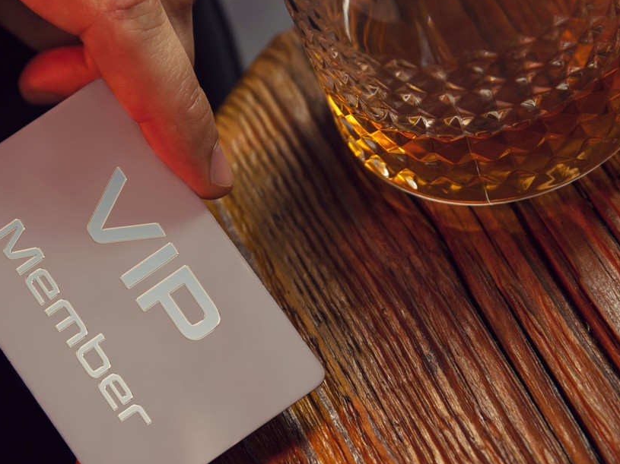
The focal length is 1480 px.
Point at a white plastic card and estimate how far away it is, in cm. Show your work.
Position in the image: (116, 300)
Edge pixels: (3, 143), (224, 449)
Apparent span = sqrt((224 - 3)**2 + (449 - 143)**2) = 377 px
Real span ~ 8.3 cm
Distance = focal length * real span / apparent span = 1480 * 8.3 / 377 = 32.6 cm
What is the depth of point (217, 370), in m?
0.320
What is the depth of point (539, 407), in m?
0.313
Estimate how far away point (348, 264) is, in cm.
33.9
